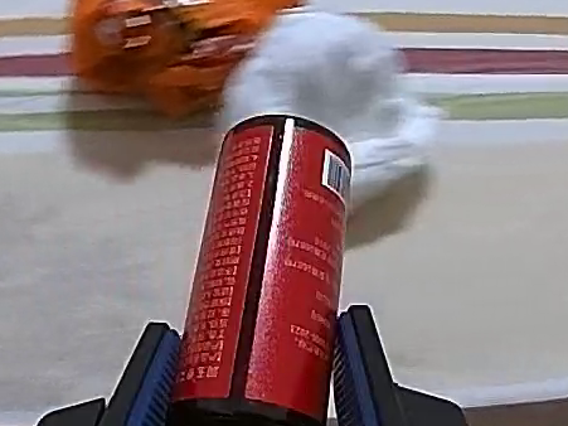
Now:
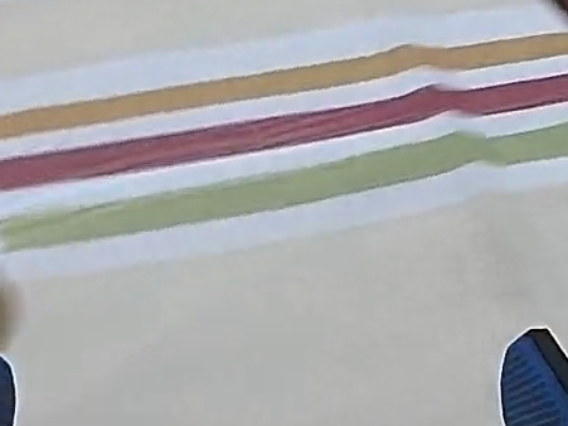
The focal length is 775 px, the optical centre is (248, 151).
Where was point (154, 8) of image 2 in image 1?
out of view
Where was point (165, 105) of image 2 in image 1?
[501, 27]
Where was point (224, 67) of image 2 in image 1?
[538, 7]
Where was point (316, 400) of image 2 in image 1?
out of view
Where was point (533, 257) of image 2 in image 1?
out of view
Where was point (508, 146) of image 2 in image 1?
out of view
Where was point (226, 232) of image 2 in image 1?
out of view
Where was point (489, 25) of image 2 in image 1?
out of view
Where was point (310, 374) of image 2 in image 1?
out of view
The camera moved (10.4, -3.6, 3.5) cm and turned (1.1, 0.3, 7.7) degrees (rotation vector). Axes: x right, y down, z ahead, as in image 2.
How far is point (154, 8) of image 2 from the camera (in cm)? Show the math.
Match in image 1: out of view, so can't triangulate
Estimated depth ≈ 25.7 cm
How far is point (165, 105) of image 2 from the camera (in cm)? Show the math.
Match in image 1: (501, 27)
Lens distortion: too large to triangulate
Estimated depth ≈ 22.1 cm
